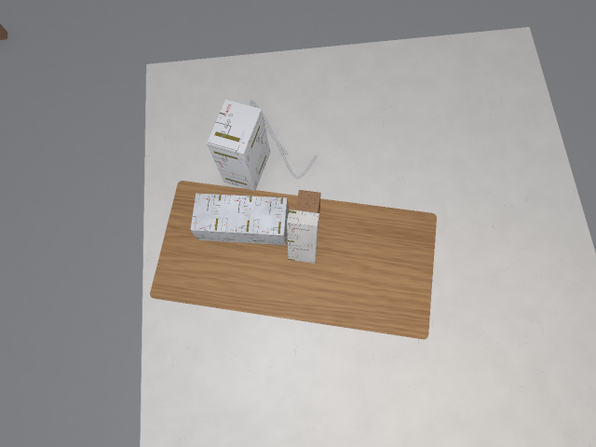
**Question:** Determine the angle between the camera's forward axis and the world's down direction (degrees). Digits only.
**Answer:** 19

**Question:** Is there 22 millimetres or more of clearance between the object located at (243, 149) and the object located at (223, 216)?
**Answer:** Yes

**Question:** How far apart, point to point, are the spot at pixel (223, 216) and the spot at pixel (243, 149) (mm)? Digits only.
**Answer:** 177

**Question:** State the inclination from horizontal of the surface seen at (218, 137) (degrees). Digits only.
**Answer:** 0

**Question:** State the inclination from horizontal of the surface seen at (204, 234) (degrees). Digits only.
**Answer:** 88

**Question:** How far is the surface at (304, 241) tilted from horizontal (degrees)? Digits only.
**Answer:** 76

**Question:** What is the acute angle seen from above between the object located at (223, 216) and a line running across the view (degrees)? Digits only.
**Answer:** 4

